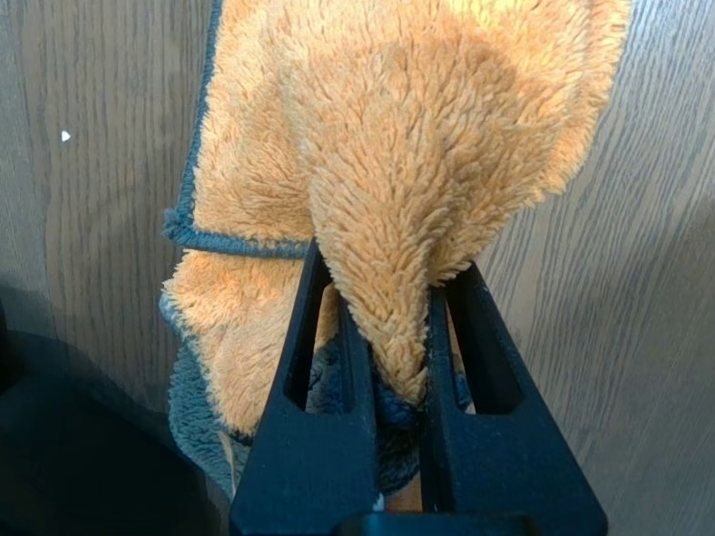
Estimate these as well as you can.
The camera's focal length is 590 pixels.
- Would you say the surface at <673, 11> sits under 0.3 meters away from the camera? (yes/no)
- No.
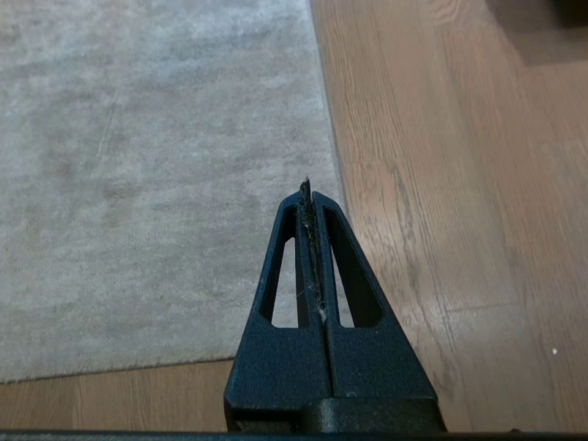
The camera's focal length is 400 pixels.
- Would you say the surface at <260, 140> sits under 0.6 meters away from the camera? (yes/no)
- No.
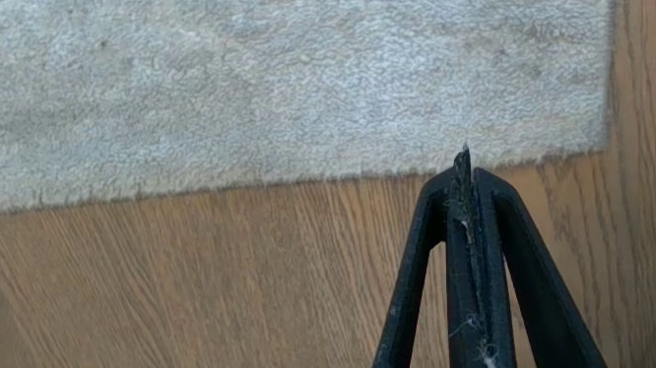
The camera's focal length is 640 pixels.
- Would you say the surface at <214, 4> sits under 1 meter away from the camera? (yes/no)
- Yes.
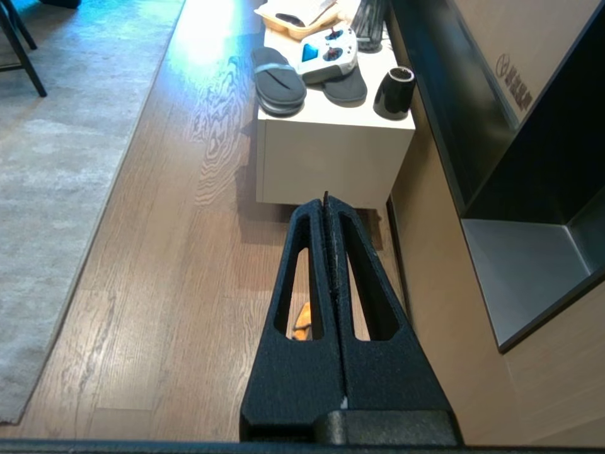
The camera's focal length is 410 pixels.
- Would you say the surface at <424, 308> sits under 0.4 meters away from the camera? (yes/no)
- No.
